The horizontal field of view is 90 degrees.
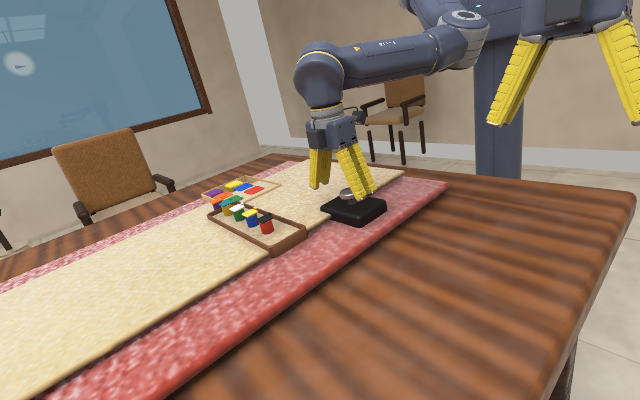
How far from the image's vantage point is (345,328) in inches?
17.15

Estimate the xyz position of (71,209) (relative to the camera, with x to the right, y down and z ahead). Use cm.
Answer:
(-281.8, 10.8, 366.6)

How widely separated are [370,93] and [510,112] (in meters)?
3.920

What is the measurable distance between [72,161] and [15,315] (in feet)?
6.141

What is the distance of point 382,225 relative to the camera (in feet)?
2.027

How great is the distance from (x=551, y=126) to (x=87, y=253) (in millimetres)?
3382

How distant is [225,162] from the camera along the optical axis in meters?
4.764

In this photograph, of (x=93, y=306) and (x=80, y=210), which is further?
(x=80, y=210)

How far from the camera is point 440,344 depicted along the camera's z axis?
15.07 inches

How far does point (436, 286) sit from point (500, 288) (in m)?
0.083

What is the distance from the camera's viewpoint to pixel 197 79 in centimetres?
431.5

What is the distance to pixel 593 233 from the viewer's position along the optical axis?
50.8 centimetres

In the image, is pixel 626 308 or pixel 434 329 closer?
pixel 434 329

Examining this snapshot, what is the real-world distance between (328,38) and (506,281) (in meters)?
4.441

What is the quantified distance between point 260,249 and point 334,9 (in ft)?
13.847

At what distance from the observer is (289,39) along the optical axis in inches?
190.61

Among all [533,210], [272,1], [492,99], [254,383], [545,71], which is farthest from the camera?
[272,1]

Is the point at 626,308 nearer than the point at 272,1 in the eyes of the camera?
Yes

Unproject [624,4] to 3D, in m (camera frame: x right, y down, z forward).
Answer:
(0.293, -0.188, 0.311)

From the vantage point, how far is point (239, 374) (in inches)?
15.88

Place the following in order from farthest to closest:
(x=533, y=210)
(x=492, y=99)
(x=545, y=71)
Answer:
(x=545, y=71)
(x=492, y=99)
(x=533, y=210)

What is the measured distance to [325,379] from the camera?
1.221 feet

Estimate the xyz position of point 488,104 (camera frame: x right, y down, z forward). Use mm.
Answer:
(555, -314, 1064)
